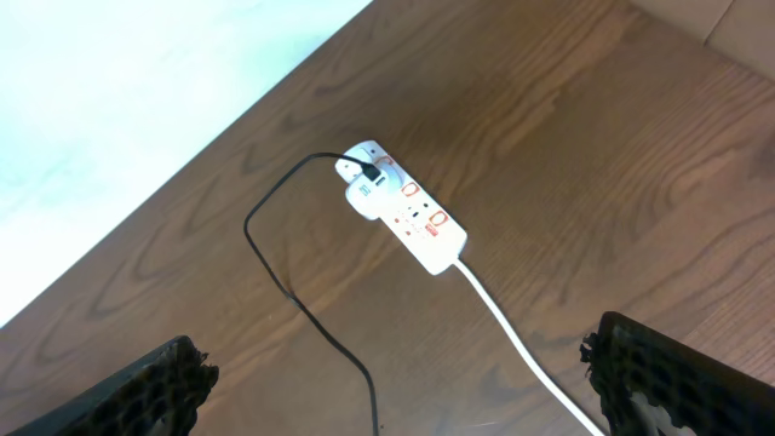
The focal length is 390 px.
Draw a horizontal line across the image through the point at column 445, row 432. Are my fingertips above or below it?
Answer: above
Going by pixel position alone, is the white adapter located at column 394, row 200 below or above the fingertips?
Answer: above
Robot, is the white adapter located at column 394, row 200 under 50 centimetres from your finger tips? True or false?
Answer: true
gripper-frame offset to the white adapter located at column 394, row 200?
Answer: right 1.0 centimetres, down 11.7 centimetres, forward 38.9 centimetres
